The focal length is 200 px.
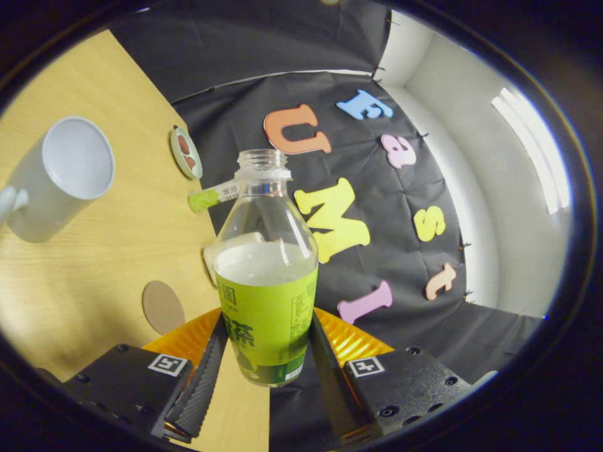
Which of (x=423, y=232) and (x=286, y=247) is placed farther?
(x=423, y=232)

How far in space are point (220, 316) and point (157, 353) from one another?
6.0 centimetres

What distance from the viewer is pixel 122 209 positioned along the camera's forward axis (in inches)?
8.93

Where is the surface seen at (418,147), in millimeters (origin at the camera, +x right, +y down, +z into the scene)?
(755, -560, 1017)

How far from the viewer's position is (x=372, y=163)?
0.940m

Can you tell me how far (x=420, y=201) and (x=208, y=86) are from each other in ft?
4.373

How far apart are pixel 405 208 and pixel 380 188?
0.176 meters

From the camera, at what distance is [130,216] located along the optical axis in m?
0.247

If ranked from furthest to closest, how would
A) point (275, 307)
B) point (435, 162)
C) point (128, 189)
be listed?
point (435, 162)
point (128, 189)
point (275, 307)

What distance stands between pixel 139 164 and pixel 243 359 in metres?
0.459

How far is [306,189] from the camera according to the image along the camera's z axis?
86.2 cm

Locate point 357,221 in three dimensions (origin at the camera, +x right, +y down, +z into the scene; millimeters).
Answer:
(257, -25, 896)

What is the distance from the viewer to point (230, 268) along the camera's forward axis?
0.092 metres

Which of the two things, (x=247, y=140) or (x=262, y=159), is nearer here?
(x=262, y=159)

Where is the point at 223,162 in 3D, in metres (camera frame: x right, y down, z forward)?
(-0.326, -0.319, 0.783)

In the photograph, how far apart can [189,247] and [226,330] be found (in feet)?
1.439

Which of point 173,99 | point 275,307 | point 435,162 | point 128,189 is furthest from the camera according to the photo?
point 435,162

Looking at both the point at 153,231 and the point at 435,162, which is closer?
the point at 153,231

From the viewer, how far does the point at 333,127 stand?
93.0 cm

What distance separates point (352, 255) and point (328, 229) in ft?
0.561

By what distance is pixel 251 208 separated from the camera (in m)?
0.100

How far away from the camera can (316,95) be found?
0.929m

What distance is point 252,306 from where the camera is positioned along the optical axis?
3.56 inches
